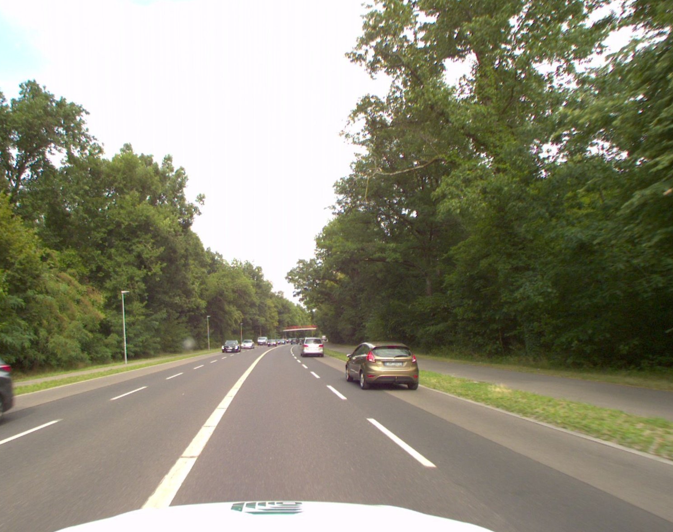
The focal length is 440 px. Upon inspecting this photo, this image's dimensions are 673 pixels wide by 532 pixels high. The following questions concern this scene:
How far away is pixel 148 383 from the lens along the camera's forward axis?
13.9 meters

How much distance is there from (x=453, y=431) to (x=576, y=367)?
14180 millimetres

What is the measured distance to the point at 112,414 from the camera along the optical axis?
7932mm

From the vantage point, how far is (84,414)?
7815 mm

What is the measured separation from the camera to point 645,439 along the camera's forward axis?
273 inches

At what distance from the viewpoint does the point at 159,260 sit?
4379 cm

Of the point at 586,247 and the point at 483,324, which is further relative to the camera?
the point at 483,324

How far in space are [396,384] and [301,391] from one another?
9.05 feet

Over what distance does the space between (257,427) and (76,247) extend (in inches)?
1540

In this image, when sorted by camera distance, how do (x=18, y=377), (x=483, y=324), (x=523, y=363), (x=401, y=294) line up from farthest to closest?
(x=401, y=294), (x=483, y=324), (x=523, y=363), (x=18, y=377)

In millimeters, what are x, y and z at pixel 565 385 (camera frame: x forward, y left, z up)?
(13687, -6525, -3513)

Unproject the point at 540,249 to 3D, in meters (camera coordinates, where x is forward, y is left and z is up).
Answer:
(23.10, -9.35, 0.58)

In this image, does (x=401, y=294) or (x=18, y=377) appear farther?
(x=401, y=294)

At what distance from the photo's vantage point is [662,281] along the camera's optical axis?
605 inches

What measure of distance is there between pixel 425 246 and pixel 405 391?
27835 mm

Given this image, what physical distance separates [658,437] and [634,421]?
126cm

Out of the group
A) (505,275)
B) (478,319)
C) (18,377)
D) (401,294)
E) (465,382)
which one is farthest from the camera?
(401,294)

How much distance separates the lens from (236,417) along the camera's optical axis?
7.99 metres

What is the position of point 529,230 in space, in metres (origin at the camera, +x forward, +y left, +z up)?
(19.71, -7.53, 1.24)

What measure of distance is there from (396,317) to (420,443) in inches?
1496

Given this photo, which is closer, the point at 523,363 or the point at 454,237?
the point at 523,363

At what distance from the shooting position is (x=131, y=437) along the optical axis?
6008 millimetres

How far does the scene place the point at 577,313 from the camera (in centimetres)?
2036
